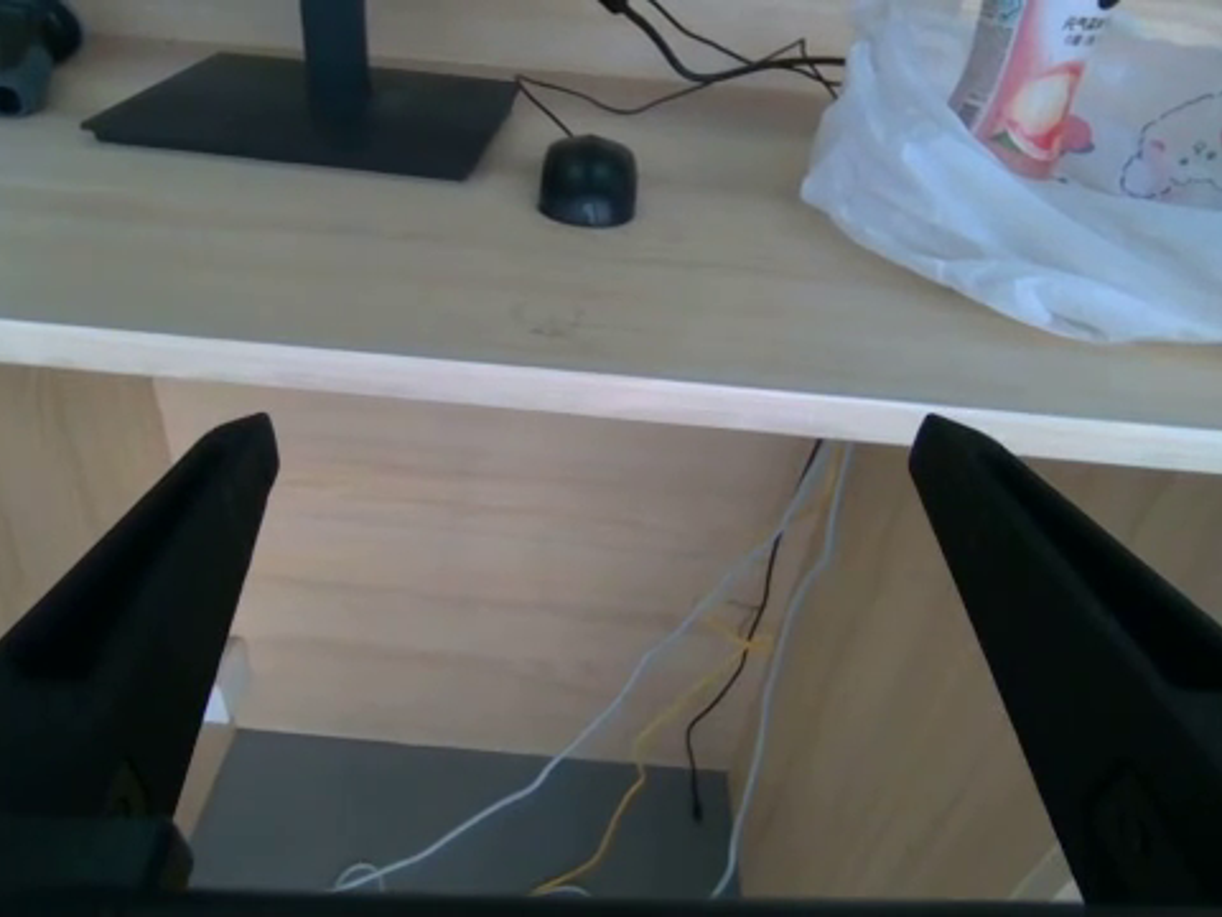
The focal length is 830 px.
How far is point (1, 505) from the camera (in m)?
0.65
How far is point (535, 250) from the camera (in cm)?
38.1
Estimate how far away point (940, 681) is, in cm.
63.0
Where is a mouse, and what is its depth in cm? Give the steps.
Position in the image: (586, 177)
Edge pixels: (544, 177), (635, 185)
Span in the image = sqrt((635 - 544)^2 + (185 - 177)^2) = 91 px
Actual span: about 4.6 cm
Distance = focal length * actual span / span in the image = 830 * 4.6 / 91 = 42.0 cm
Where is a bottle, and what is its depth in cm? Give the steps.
Position in the image: (1017, 110)
Edge pixels: (970, 52), (1076, 90)
Span in the image = sqrt((1076 - 970)^2 + (90 - 52)^2) = 113 px
Actual span: about 5.5 cm
Distance = focal length * actual span / span in the image = 830 * 5.5 / 113 = 40.4 cm
